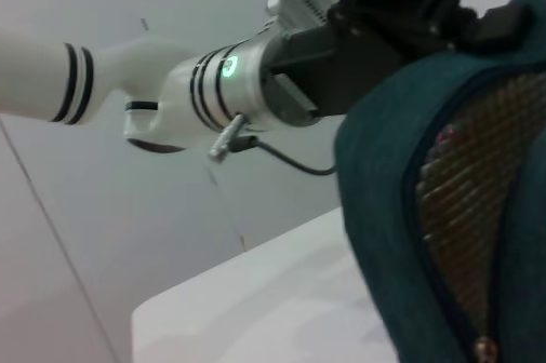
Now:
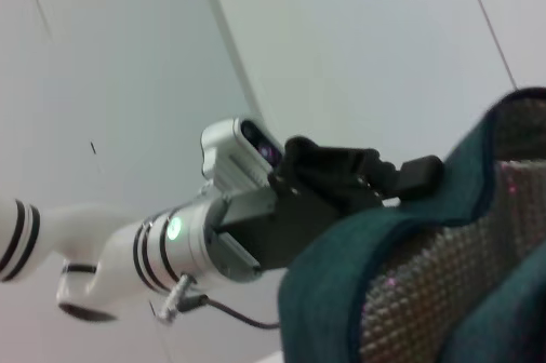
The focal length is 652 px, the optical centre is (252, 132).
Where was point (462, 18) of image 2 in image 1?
out of view
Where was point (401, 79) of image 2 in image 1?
out of view
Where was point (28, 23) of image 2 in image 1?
out of view
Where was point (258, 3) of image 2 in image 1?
out of view
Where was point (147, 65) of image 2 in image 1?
out of view
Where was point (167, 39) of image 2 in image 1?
out of view
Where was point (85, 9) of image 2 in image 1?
out of view
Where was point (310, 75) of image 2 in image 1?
out of view
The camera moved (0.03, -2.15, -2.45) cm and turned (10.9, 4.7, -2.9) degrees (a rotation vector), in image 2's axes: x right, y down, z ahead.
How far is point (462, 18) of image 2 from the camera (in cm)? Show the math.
Same point in image 1: out of view, so can't triangulate
Depth by eye ≈ 73.9 cm
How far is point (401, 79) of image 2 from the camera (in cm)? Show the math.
Same point in image 1: out of view, so can't triangulate
Depth by eye ≈ 87.5 cm
